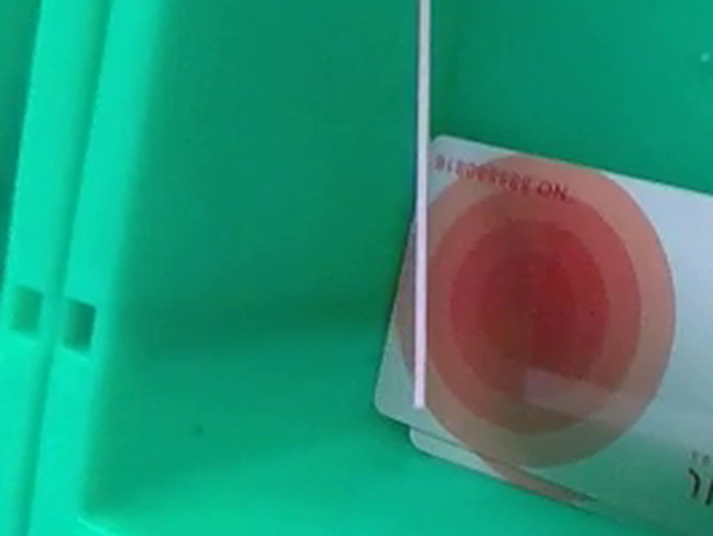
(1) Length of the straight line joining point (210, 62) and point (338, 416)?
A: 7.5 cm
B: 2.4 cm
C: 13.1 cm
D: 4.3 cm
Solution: A: 7.5 cm
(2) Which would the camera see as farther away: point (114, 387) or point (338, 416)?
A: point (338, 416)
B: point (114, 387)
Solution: A: point (338, 416)
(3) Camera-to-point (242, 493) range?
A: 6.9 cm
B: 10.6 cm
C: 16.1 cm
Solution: C: 16.1 cm
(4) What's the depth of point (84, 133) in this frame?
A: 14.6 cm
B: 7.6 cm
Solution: A: 14.6 cm
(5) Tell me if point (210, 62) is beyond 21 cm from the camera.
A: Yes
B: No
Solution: B: No
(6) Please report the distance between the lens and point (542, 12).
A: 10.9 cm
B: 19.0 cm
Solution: B: 19.0 cm
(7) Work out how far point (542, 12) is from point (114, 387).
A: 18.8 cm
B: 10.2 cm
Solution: B: 10.2 cm
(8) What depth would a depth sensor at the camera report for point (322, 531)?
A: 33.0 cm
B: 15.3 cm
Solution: B: 15.3 cm
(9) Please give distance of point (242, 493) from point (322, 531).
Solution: 1.5 cm.
